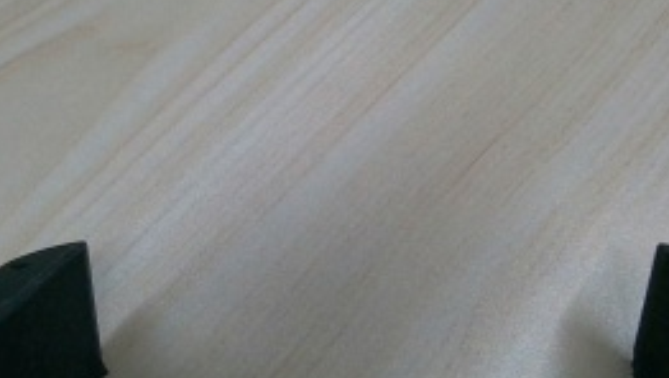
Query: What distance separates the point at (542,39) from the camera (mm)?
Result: around 136 mm
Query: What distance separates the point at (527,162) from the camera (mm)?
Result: around 118 mm
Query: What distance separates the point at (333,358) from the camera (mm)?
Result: around 96 mm
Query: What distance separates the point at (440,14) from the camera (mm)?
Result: around 139 mm
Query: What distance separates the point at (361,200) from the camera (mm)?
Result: around 112 mm
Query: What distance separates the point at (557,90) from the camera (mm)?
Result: around 128 mm
